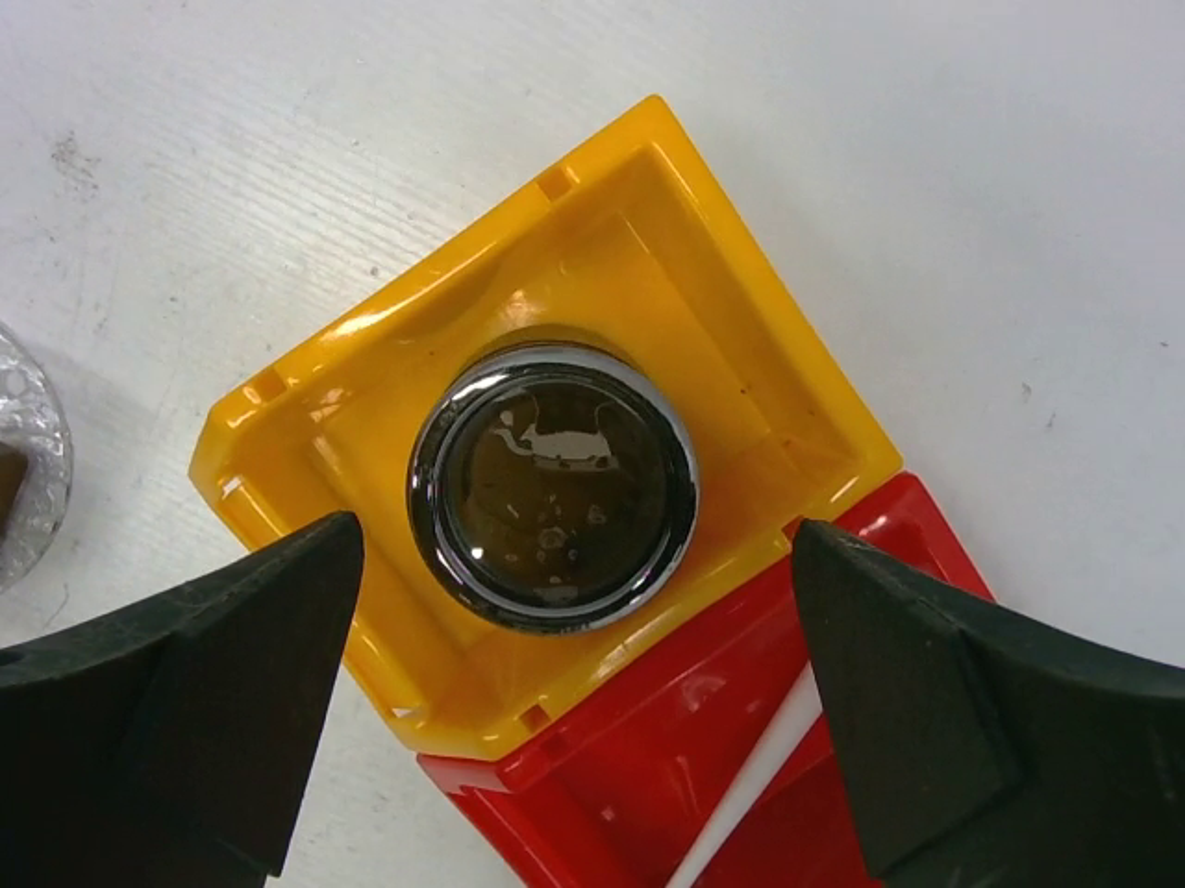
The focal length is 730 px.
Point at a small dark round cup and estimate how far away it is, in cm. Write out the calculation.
Location: (552, 476)
Opposite edges: (433, 410), (672, 569)
Apparent span = √((672 - 433)² + (569 - 410)²) = 287 px
Real span ≈ 6.2 cm
Depth = focal length × real span / apparent span = 730 × 6.2 / 287 = 15.8 cm
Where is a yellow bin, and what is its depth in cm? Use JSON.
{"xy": [623, 250], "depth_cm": 25.9}
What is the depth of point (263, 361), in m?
0.260
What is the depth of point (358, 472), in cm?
26.1
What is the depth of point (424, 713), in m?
0.231
